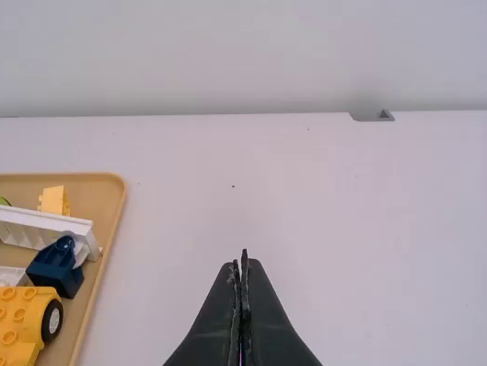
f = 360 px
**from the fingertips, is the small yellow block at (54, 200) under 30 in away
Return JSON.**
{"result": true}

